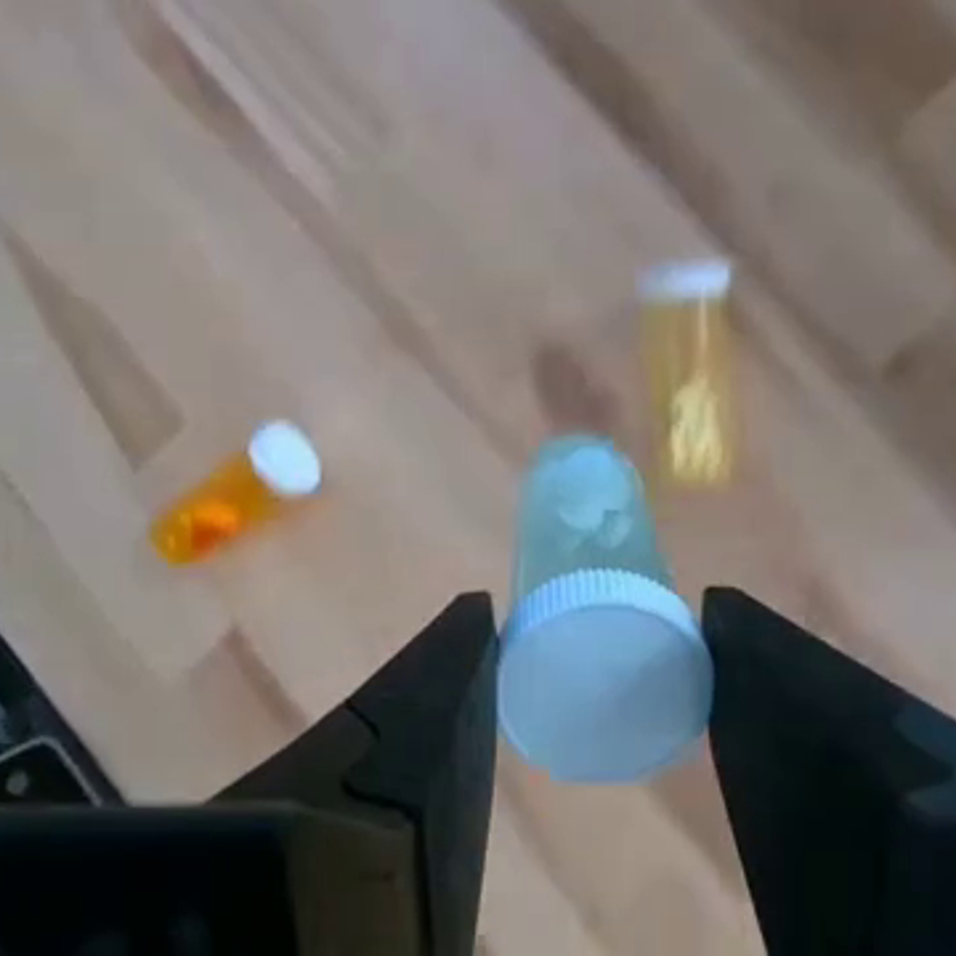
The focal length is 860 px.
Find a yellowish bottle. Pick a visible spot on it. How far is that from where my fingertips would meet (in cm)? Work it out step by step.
Where the fingertips would meet: pixel (606, 624), depth: about 10.9 cm
Yellowish bottle: pixel (274, 474), depth: about 28.8 cm
Forward = object depth - fingertip depth = 28.8 - 10.9 = 17.9 cm
Right of the fingertips: about -9.4 cm
Down from the fingertips: about -2.0 cm
Distance = sqrt(forward^2 + right^2 + down^2) = sqrt(17.9^2 + (-9.4)^2 + (-2.0)^2) = 20.3 cm
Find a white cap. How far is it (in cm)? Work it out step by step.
Pixel: (604, 681)
Edges: (605, 572), (605, 782)
Apparent size = 782 - 572 = 210 px
Physical size: about 2.5 cm
Depth = focal length * physical size / apparent size = 860 * 2.5 / 210 = 10.2 cm
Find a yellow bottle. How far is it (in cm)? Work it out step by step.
Pixel: (681, 290)
Edges: (650, 375), (732, 371)
Apparent size = sqrt((732 - 650)^2 + (375 - 371)^2) = 82 px
Physical size: about 2.5 cm
Depth = focal length * physical size / apparent size = 860 * 2.5 / 82 = 26.2 cm
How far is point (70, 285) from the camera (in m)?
0.330
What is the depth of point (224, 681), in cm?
33.0
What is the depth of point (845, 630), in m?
0.267
